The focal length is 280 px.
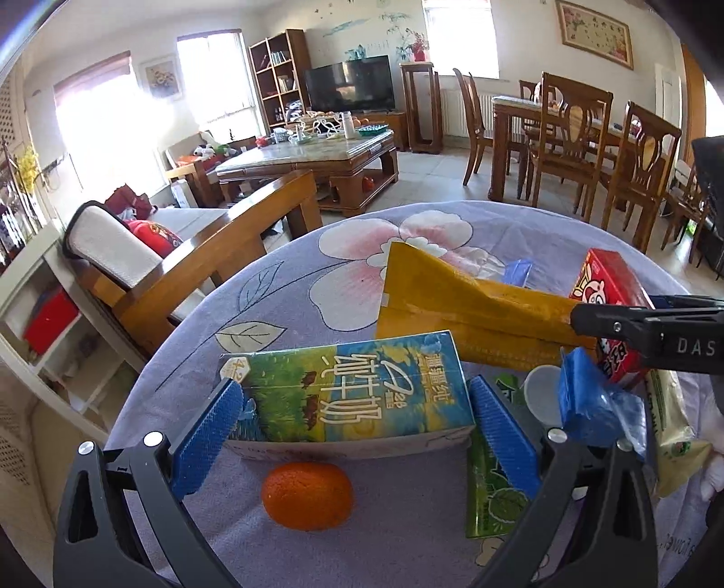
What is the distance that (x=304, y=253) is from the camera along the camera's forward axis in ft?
0.83

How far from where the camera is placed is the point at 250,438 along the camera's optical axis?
10.3 cm

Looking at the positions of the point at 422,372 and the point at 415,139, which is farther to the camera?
the point at 415,139

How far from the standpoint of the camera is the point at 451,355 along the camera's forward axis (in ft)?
0.39

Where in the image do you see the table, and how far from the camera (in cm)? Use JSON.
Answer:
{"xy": [281, 298], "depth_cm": 21.8}

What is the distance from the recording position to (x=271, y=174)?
185.2 centimetres

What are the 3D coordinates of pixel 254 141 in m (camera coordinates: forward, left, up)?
(2.532, 1.105, 1.754)

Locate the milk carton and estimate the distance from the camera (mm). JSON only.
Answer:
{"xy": [348, 388], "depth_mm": 114}

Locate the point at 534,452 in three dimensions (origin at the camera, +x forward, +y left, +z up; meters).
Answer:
(0.058, -0.050, -0.041)

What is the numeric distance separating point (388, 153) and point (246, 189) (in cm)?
124.7

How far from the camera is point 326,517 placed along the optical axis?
87mm

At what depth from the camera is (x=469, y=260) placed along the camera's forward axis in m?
0.22

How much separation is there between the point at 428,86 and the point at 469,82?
1046mm

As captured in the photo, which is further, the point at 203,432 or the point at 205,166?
the point at 205,166

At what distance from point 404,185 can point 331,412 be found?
2.29 meters

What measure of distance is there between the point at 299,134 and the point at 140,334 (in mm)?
2124

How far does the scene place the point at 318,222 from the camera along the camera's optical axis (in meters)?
1.12

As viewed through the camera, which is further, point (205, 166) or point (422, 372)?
point (205, 166)

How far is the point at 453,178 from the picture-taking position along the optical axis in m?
2.14
